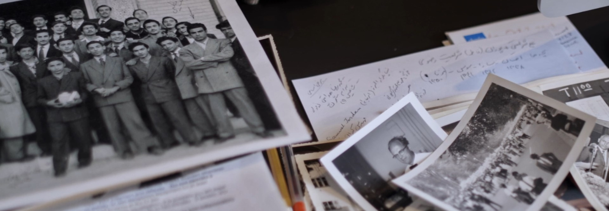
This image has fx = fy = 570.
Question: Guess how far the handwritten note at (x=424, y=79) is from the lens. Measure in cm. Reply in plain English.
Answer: About 45.1 centimeters.

